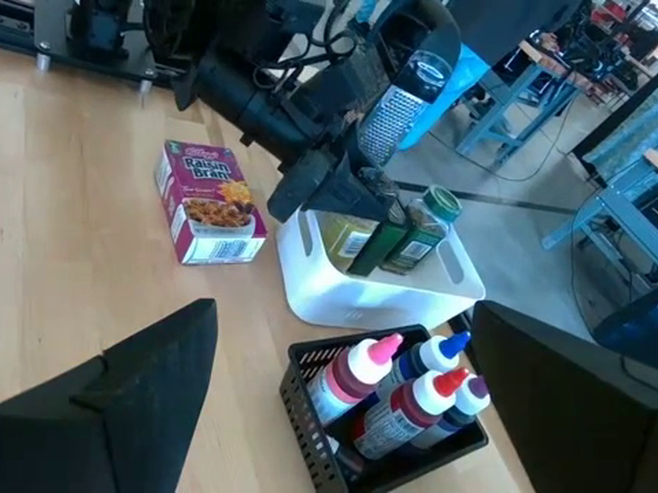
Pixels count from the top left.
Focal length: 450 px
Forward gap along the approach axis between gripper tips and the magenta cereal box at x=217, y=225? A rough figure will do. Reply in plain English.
Only counting the approach direction, the magenta cereal box is forward of the fingertip plane by 28 cm.
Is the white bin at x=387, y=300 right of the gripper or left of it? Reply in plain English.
The white bin lies to the gripper's right.
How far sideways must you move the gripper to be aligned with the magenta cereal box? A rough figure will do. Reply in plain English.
Taken left-right from the claw, the magenta cereal box is located 9 cm to the left.
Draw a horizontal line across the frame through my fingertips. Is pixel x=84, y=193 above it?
Yes.
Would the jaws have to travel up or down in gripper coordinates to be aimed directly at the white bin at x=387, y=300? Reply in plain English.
In the tool frame, the vertical direction toward the white bin at x=387, y=300 is down.
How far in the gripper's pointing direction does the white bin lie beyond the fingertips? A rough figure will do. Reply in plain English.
The axial distance from the jaws to the white bin is 26 cm.
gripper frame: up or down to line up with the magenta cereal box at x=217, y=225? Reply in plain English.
In the gripper's own frame, the vertical direction toward the magenta cereal box at x=217, y=225 is down.
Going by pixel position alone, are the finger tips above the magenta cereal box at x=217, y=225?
No.
